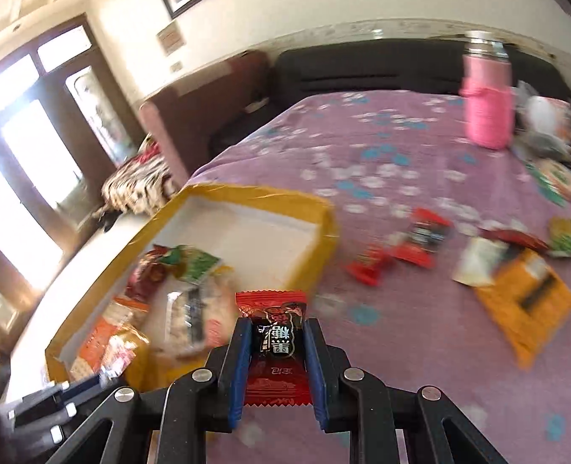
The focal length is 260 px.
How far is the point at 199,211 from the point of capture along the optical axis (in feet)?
1.148

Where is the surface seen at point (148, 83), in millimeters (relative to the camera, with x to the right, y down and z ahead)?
(-1497, -1717, 2279)

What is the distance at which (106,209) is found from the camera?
237.4 cm

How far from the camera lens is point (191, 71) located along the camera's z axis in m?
1.989

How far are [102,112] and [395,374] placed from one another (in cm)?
345.5

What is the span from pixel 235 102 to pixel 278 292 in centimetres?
157.8

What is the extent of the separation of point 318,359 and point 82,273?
2668 mm

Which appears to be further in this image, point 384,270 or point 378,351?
point 384,270

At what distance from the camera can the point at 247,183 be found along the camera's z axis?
0.375m

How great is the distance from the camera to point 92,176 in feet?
7.745

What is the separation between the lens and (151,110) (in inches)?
42.60

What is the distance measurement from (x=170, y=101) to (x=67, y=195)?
2.130m

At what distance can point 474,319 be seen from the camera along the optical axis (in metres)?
0.154

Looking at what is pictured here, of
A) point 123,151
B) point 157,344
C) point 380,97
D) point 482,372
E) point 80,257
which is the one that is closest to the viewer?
point 482,372

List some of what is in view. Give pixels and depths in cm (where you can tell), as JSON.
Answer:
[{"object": "purple cloth", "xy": [395, 154], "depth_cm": 31.4}, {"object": "box", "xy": [328, 222], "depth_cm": 22.3}, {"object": "pink bottle", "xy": [488, 107]}]

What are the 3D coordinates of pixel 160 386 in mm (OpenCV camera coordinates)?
(-103, 125, 167)

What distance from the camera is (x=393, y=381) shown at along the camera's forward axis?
0.475 feet

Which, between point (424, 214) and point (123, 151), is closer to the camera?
point (424, 214)
